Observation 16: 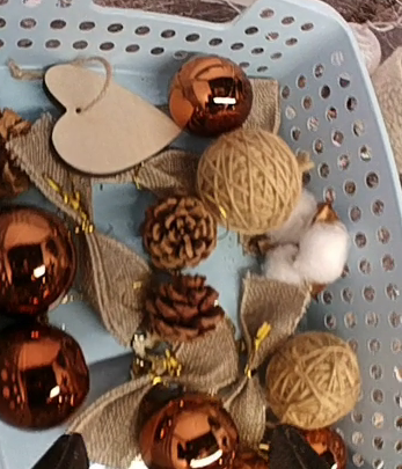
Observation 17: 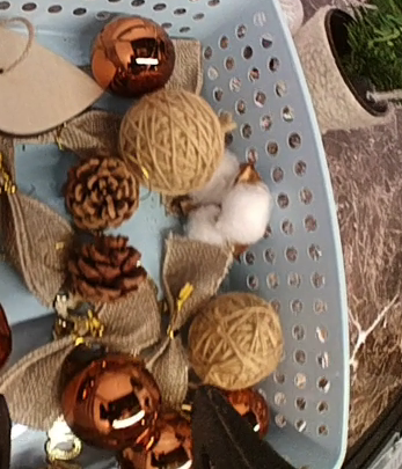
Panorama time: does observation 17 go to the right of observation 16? yes
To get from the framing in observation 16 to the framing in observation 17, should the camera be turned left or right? right
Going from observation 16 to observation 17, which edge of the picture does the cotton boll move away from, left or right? right
